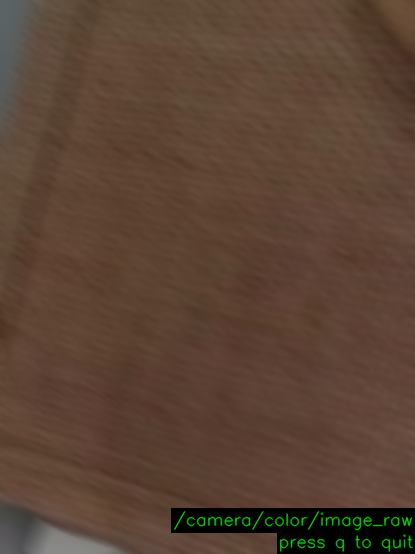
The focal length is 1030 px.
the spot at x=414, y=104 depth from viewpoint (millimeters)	217
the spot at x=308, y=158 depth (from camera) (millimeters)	226
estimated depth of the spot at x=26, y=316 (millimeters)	249
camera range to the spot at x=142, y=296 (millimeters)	238
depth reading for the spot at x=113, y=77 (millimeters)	250
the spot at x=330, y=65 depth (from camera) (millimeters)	227
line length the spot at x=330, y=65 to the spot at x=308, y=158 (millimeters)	21
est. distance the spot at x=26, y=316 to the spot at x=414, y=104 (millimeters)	102
